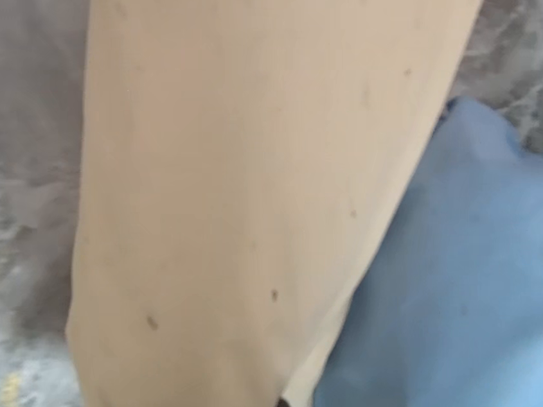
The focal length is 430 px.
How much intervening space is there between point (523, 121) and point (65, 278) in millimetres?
132

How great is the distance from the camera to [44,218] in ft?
0.299

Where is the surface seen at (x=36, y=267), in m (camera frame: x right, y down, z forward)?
(-0.054, 0.014, 0.094)

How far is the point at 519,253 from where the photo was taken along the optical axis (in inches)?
3.62

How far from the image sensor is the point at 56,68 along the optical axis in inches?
3.25

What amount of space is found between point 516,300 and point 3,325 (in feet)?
0.357

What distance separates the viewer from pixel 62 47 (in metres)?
0.082

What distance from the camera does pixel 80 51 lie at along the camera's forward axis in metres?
0.083

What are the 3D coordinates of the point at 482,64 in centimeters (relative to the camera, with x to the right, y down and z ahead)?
(5.5, -3.5, 12.3)

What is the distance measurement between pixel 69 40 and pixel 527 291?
0.101 m

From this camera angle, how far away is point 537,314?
3.58 inches

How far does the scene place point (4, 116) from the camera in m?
0.082

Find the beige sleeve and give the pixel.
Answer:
(272, 117)

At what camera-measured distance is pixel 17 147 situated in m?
0.084

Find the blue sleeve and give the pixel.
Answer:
(493,282)
